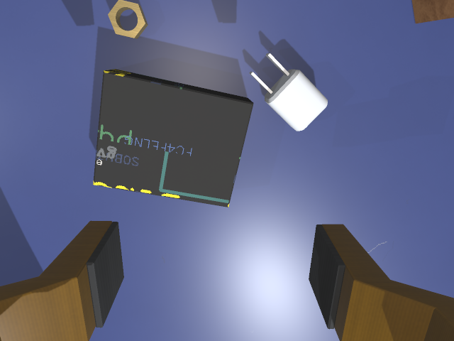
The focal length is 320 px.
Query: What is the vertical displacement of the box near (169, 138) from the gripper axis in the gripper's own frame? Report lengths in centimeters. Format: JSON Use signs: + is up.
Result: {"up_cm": 2}
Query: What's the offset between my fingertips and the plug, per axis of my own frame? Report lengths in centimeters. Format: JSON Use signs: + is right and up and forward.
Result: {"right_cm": 4, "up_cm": 4, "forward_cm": 8}
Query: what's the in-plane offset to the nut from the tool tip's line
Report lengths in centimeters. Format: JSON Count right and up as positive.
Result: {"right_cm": -5, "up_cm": 8}
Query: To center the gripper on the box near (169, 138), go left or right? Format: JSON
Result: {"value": "left"}
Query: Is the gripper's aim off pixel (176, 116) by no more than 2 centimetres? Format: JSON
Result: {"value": false}
